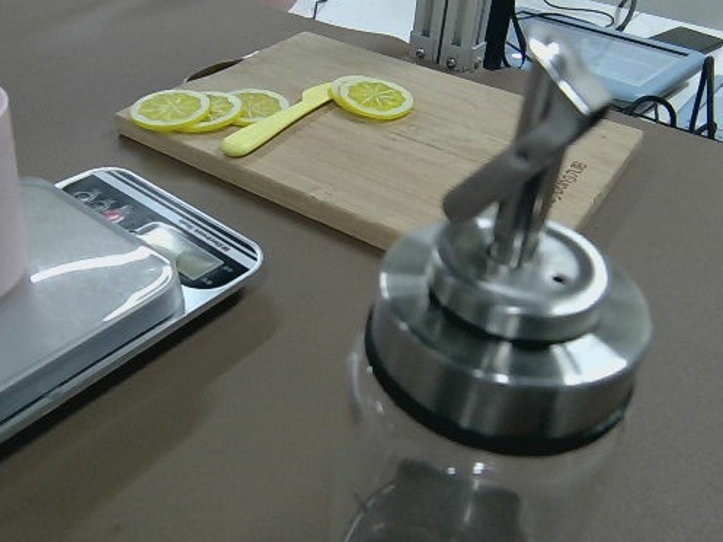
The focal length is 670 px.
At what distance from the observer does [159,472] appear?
0.28 m

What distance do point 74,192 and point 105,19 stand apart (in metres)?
0.38

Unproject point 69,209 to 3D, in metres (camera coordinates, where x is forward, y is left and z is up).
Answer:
(0.355, 0.156, 0.033)

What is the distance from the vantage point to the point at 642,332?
0.12 metres

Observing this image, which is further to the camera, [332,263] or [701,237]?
[701,237]

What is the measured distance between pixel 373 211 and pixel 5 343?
21.6 centimetres

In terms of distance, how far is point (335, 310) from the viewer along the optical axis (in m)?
0.36

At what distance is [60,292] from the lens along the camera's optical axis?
0.999 ft

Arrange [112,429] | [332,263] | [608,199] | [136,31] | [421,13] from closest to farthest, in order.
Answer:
1. [112,429]
2. [332,263]
3. [608,199]
4. [421,13]
5. [136,31]

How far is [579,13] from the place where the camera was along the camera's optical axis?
1109mm

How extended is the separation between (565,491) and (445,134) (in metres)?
0.40

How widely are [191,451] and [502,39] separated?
58.8 cm

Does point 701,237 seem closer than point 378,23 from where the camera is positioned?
Yes

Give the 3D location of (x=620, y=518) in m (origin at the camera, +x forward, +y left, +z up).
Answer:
(0.278, -0.105, -0.101)

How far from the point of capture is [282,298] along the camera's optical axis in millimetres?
369

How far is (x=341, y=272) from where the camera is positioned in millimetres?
391

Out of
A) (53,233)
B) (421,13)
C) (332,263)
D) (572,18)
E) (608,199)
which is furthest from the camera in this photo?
(572,18)

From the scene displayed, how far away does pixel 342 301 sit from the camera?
37.0 cm

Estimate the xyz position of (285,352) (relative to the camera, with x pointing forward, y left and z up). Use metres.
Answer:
(0.337, 0.038, -0.041)

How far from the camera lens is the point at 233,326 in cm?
34.9

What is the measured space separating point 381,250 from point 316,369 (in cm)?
10.7

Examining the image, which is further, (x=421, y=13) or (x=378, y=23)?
(x=378, y=23)

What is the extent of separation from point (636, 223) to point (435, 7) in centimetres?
28.1
